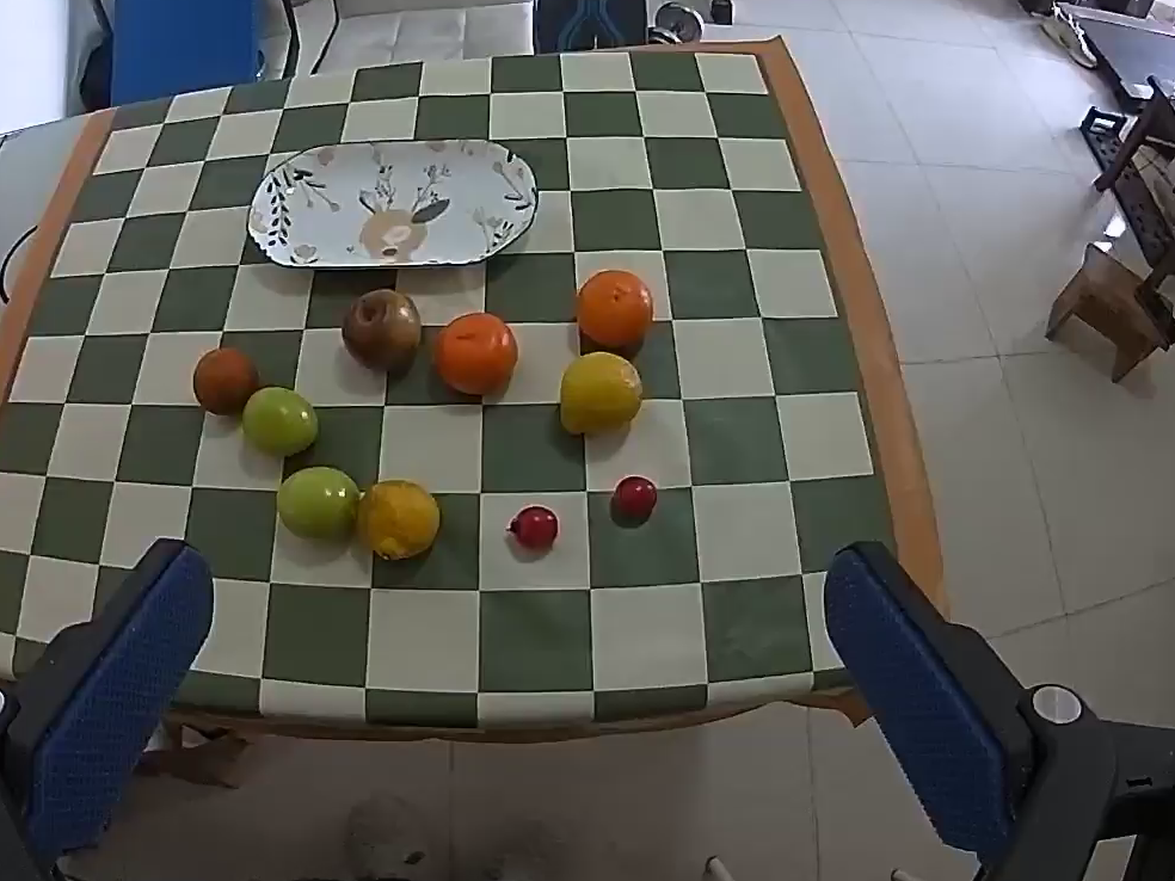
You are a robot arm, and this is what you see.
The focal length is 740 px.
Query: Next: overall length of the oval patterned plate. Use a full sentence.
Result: The estimate for the length of the oval patterned plate is 10.5 inches.
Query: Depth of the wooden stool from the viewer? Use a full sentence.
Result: From the viewpoint of this photo, the wooden stool is 46.8 inches away.
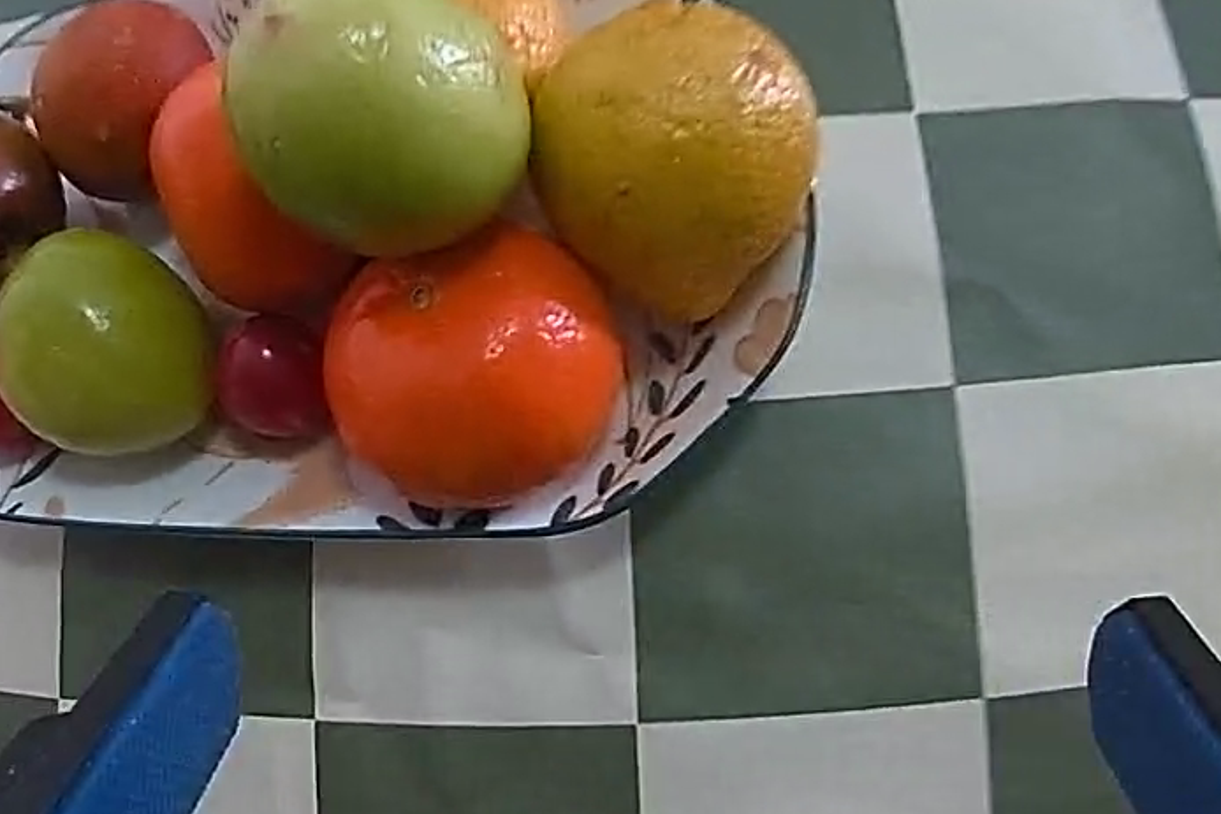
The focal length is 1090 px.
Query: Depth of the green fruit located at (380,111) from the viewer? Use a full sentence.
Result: From the viewpoint of this photo, the green fruit located at (380,111) is 7.1 inches away.
